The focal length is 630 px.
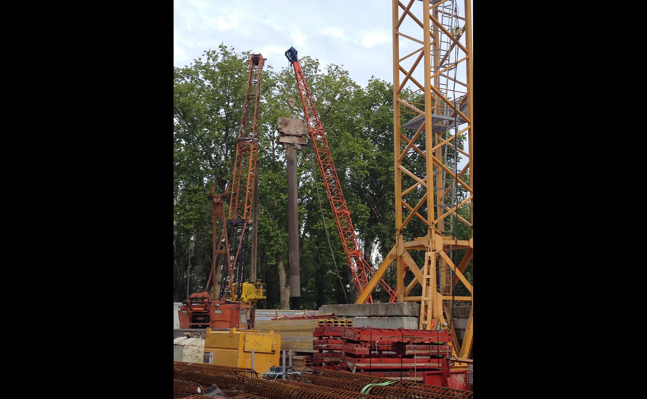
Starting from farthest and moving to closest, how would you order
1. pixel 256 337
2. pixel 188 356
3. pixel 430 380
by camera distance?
pixel 188 356
pixel 256 337
pixel 430 380

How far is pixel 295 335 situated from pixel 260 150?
97.2 ft

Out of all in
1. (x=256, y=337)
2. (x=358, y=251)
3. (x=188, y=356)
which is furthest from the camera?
(x=358, y=251)

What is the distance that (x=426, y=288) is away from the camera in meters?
18.0

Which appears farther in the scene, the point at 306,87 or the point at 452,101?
the point at 306,87

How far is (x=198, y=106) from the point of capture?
148 ft

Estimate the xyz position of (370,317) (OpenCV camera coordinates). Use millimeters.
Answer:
(1272, 3221, 17328)

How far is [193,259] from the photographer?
149 ft

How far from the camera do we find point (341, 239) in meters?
42.0

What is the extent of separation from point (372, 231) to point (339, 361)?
33331 millimetres

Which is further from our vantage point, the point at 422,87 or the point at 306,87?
the point at 306,87

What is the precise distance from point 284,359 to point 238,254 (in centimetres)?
2323

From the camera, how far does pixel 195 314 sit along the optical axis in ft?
85.0

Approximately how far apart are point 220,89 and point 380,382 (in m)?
39.6

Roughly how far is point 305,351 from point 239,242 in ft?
75.9

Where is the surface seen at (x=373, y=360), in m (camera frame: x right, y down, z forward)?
(0.92, 2.99, 11.77)

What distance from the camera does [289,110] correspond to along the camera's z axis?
4669cm

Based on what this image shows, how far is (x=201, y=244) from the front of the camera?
45.0 metres

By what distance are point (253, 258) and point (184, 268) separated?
374 inches

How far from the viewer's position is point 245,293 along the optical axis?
31.4 meters

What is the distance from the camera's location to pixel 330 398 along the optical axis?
8.44 m

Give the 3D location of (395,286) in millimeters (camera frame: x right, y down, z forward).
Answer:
(5152, 6275, 45562)

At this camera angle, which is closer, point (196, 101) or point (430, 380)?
point (430, 380)
